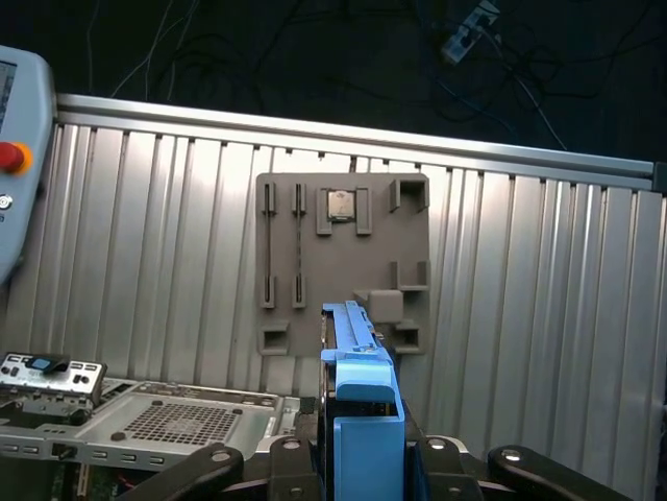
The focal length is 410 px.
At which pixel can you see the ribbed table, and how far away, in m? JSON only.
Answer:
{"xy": [157, 240], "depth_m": 0.496}

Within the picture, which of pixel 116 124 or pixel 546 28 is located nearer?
pixel 116 124

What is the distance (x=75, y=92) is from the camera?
4.420 feet

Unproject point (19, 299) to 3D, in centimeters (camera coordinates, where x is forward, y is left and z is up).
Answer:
(48.8, 37.6, -5.1)

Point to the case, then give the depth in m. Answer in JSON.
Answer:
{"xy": [157, 423], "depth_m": 0.371}

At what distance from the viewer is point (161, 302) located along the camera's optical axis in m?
0.49

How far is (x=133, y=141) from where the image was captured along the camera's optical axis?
499mm

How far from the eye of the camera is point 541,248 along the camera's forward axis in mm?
512

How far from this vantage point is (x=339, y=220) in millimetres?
488

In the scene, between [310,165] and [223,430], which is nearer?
[223,430]

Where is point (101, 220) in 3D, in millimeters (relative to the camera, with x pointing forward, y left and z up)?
(494, 280, 42)

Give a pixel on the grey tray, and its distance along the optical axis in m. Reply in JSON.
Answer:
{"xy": [344, 252], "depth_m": 0.493}

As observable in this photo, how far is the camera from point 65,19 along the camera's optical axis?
4.448 feet

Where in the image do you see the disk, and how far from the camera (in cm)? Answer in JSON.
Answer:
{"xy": [360, 391], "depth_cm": 11.3}

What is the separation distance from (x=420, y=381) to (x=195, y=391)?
0.870ft

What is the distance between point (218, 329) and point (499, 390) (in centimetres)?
35.2

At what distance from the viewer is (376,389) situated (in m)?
0.11

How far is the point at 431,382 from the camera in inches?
19.78

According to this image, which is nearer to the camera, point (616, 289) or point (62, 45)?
point (616, 289)

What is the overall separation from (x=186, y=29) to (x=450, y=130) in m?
0.94

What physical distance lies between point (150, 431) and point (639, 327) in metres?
0.57
